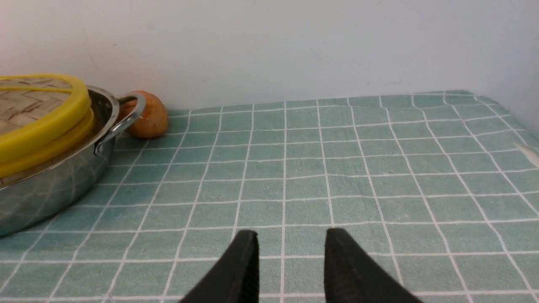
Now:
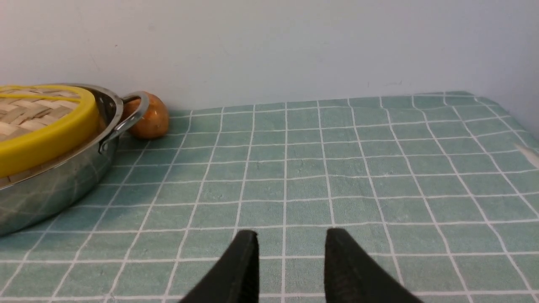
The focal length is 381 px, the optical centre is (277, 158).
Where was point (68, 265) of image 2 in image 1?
[66, 265]
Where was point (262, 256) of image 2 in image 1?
[261, 256]
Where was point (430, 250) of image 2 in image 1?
[430, 250]
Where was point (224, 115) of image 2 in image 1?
[223, 114]
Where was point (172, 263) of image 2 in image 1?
[171, 263]
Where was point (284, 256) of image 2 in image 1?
[283, 256]
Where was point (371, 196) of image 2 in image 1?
[370, 195]
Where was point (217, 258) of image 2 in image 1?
[216, 258]
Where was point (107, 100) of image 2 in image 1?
[104, 101]
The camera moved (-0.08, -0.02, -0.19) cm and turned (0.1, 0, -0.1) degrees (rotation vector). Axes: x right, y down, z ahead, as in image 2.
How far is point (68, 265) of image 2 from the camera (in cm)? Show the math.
Match in image 1: (66, 265)
Lens distortion: small
Corrected for the turn = (66, 265) rotated by (-0.1, 0, 0.1) degrees = (66, 265)
Shift in x = 66 - 68 = -2 px, too small to triangulate
Depth ≈ 34.7 cm
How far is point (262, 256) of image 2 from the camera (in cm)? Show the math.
Match in image 1: (261, 256)
Lens distortion: small
Corrected for the turn = (261, 256) rotated by (-0.1, 0, 0.1) degrees = (261, 257)
Shift in x = 261 - 262 = -1 px, too small to triangulate
Depth ≈ 33.8 cm
